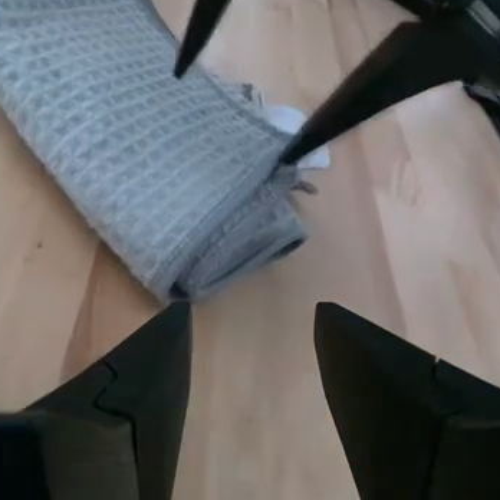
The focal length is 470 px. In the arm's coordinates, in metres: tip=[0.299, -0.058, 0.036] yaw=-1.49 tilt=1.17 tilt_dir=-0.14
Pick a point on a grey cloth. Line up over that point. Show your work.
Grey cloth: at (157, 153)
Going straight down, the gripper lands at: (179, 401)
Error right in the image ≈ -0.024 m
Error up in the image ≈ 0.080 m
Image right, in the arm's axes = (cos(yaw), sin(yaw)) = (cos(-1.49), sin(-1.49)) = (0.081, -0.997)
Image up, in the arm's axes = (-sin(yaw), cos(yaw)) = (0.997, 0.081)
Move = error right × image right + error up × image up = -0.024 × (0.081, -0.997) + 0.080 × (0.997, 0.081) = (0.078, 0.030) m
Goal = tip + move = (0.299, -0.058) + (0.078, 0.030) = (0.377, -0.028) m
Length of the move = √(0.078² + 0.030²) = 0.084 m
Already lined up (within 0.02 m)? 0.084 ≥ 0.02, so no
